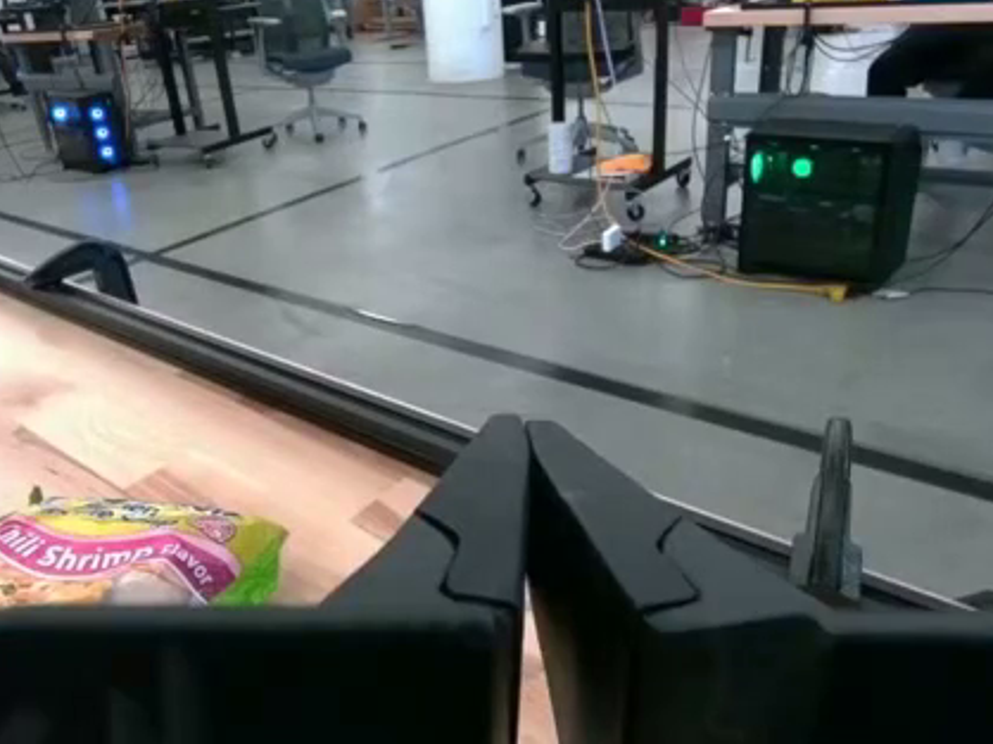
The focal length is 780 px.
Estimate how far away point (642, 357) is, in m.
2.325
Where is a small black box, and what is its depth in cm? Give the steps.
Pixel: (830, 172)
Edges: (824, 276), (836, 125)
Span in pixels = sqrt((836 - 824)**2 + (276 - 125)**2) = 151 px
Real span ~ 50.9 cm
Depth = focal length * real span / span in pixels = 780 * 50.9 / 151 = 262.9 cm
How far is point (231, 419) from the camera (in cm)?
45.4
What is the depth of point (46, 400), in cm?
49.2
